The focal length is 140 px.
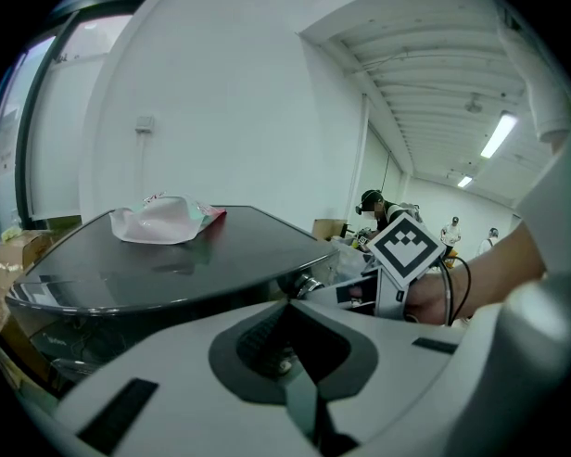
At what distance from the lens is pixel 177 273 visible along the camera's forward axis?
13.7cm

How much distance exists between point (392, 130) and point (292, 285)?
2990 mm

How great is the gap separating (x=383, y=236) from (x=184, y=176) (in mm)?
880

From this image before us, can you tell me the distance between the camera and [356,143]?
55.38 inches

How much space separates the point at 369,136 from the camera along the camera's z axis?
1.758 metres

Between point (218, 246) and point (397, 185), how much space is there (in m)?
4.739

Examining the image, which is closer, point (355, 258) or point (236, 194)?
point (236, 194)

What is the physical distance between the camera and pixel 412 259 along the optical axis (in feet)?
0.366

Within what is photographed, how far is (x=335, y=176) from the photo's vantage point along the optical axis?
133.5 cm

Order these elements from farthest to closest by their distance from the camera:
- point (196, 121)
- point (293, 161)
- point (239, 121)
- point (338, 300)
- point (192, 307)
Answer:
point (293, 161) → point (239, 121) → point (196, 121) → point (338, 300) → point (192, 307)

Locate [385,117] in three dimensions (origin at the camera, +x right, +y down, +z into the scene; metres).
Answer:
(1.502, -1.694, 1.511)

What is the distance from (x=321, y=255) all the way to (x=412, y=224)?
151 millimetres

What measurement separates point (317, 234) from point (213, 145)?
1175mm

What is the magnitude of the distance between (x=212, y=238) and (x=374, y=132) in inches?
110.22

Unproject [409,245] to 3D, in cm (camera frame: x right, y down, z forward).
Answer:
(13.3, 1.7, 12.0)

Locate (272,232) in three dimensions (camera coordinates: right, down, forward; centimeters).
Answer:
(-3.3, 0.9, 33.5)

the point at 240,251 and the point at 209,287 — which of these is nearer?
the point at 209,287

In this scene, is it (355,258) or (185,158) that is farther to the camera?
(355,258)

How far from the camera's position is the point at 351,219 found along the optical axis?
2054mm

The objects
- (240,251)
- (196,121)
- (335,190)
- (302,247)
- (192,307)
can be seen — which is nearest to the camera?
(192,307)

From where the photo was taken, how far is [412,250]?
115mm

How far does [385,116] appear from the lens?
149.5 cm

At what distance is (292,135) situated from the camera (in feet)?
3.030
